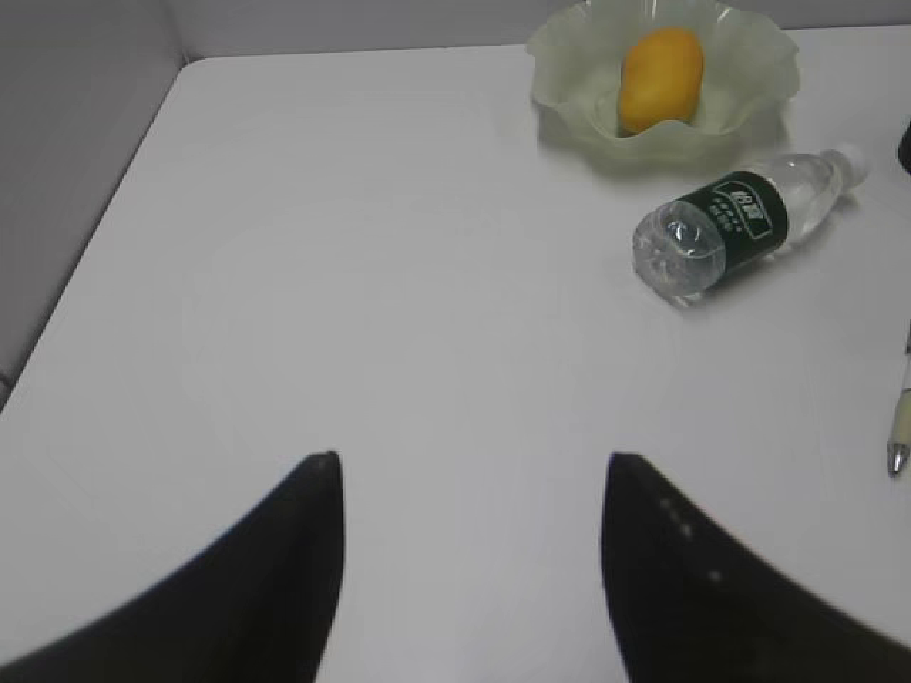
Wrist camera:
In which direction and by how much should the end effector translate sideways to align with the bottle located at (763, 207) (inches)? Estimate: 7.1 in to the right.
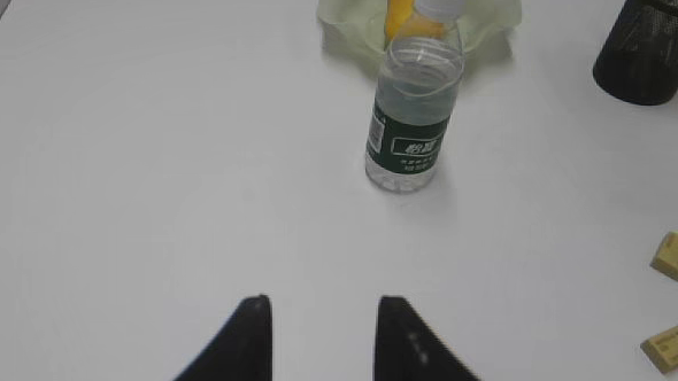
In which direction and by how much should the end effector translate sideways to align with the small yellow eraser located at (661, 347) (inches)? Estimate: 8.6 in to the right.
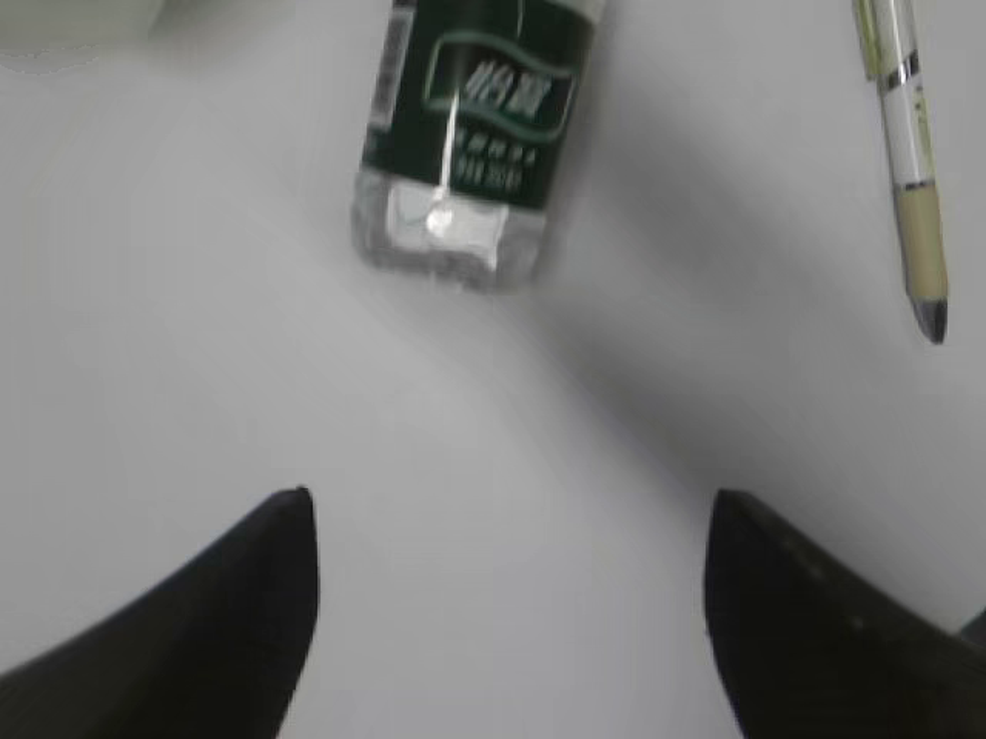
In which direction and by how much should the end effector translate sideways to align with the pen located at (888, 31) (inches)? Estimate: 4.6 in to the right.
